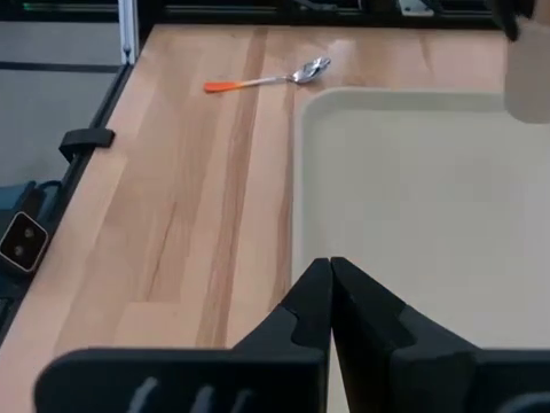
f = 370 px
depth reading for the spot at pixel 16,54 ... 210.6 centimetres
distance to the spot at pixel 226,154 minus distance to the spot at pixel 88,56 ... -165.3 centimetres
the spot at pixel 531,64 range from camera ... 26.2 centimetres
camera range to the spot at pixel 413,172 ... 39.4 centimetres
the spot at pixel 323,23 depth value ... 56.9 centimetres
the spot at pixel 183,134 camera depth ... 44.1 centimetres
